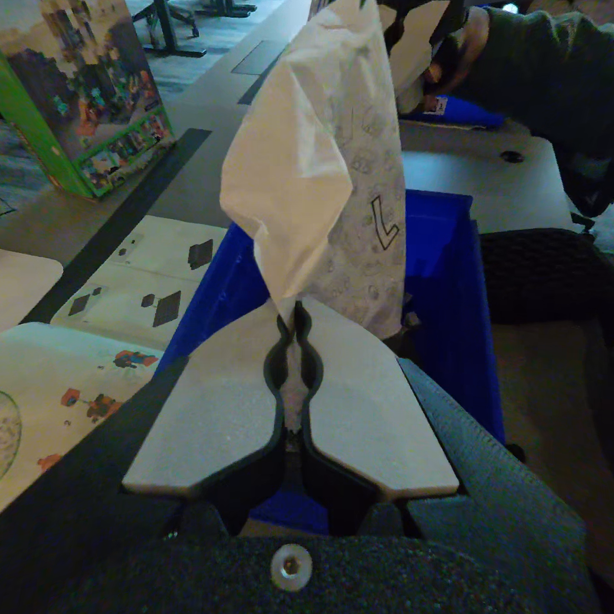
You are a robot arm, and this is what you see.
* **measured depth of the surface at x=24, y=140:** 0.48 meters.
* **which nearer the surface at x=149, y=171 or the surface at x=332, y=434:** The surface at x=332, y=434.
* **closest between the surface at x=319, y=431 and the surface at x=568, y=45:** The surface at x=319, y=431.
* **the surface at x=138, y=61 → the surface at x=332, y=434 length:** 0.64 meters.
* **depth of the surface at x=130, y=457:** 0.07 meters.
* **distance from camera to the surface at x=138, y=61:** 0.52 meters.
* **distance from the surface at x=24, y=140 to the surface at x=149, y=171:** 0.16 meters.
